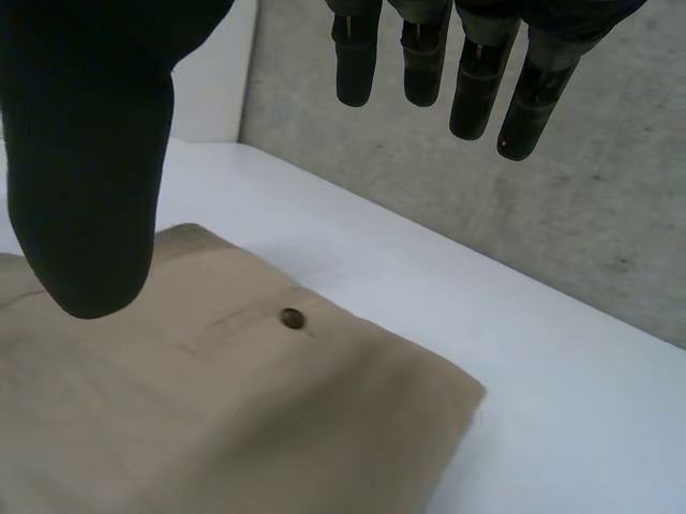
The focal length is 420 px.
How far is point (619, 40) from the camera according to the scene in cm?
52.5

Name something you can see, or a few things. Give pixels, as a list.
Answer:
- button (293, 319)
- tan shorts (214, 417)

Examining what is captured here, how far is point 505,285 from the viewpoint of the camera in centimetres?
60.4

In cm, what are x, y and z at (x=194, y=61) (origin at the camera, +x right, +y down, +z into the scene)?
(-28.0, -37.3, 81.4)

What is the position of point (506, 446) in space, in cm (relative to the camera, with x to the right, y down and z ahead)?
(15.1, 17.4, 37.9)

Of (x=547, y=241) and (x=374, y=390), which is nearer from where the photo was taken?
(x=374, y=390)

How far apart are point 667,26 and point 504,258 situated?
0.349m

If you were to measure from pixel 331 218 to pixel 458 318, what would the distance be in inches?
10.27

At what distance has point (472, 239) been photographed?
0.690 metres

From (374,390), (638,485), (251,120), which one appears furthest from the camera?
(251,120)

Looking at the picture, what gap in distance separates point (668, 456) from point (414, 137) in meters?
0.539

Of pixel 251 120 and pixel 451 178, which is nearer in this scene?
pixel 451 178

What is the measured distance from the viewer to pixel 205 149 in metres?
0.854

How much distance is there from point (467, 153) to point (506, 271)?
19.5 centimetres

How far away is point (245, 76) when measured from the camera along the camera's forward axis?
2.997ft

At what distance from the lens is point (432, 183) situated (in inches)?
28.17

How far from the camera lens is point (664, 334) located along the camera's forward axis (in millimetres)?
556

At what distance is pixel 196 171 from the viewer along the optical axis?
0.732m
